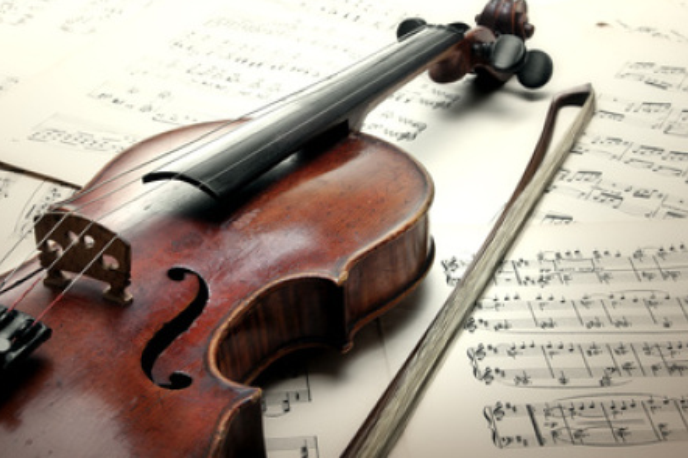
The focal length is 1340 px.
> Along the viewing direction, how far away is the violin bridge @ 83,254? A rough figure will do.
0.49 m.
